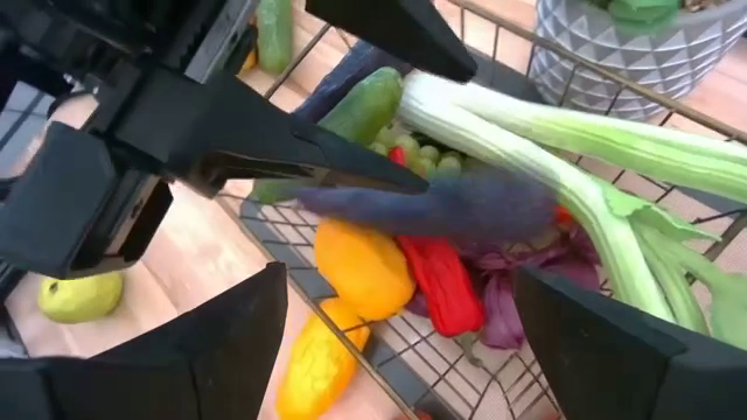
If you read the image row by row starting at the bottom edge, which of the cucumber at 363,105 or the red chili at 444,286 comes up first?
The red chili.
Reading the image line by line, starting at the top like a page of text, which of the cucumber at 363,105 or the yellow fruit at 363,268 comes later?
The yellow fruit.
